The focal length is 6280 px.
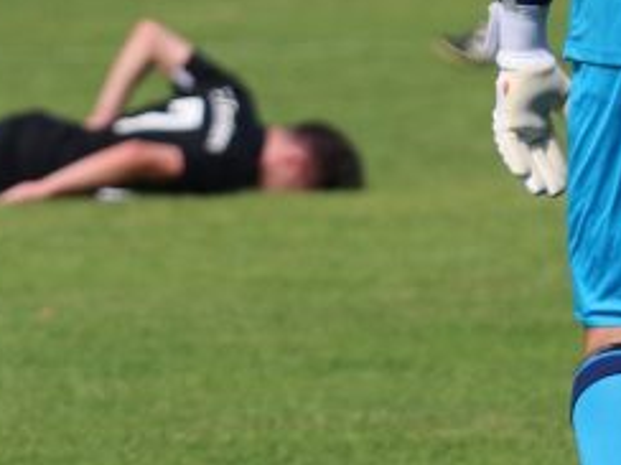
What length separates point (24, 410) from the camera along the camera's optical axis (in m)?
15.9

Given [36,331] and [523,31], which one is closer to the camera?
[523,31]

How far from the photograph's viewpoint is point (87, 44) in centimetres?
3828

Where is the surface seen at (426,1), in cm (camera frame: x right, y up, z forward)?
(80, 160, 4331)

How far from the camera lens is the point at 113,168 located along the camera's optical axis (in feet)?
80.4

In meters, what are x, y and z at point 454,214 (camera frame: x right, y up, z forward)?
(0.54, 0.07, 23.66)

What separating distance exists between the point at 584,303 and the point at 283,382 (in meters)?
6.12

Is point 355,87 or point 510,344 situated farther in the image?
point 355,87

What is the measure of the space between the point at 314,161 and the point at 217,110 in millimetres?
589

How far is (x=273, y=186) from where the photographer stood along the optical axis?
25234 millimetres

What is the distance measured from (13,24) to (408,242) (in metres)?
19.4

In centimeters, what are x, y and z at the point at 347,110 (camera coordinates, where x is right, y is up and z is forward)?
(18, 60, 3098)

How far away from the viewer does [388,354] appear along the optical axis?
698 inches

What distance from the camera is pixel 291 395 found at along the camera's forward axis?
16328mm

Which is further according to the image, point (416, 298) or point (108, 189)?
point (108, 189)

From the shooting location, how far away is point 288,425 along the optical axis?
15.5 metres

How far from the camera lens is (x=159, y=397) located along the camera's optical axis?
16.3m

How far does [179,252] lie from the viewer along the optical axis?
21703 mm

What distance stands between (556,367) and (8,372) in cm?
151

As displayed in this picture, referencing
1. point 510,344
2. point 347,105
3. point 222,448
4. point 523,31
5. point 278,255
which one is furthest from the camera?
point 347,105

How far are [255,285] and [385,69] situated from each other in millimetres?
14303

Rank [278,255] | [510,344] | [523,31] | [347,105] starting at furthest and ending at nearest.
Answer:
[347,105]
[278,255]
[510,344]
[523,31]

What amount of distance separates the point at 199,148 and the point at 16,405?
884 centimetres
